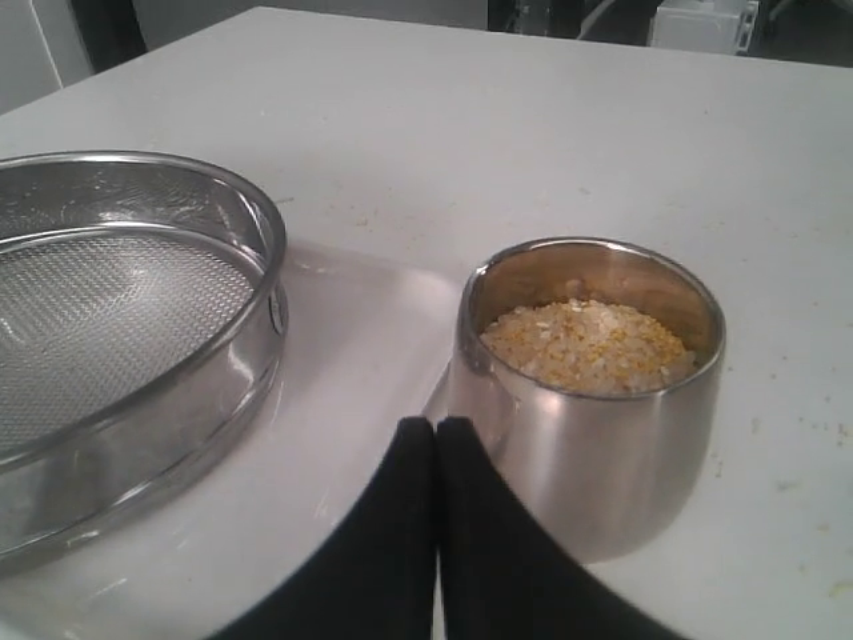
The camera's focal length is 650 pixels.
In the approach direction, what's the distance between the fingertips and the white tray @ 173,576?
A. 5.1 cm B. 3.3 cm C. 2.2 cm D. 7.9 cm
A. 5.1 cm
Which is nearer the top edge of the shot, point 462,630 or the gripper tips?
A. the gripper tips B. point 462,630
A. the gripper tips
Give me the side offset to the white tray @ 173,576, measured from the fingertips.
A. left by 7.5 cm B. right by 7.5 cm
A. left by 7.5 cm
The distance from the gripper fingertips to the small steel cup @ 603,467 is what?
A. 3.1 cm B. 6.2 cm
B. 6.2 cm
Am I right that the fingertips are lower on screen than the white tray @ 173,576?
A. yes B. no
B. no
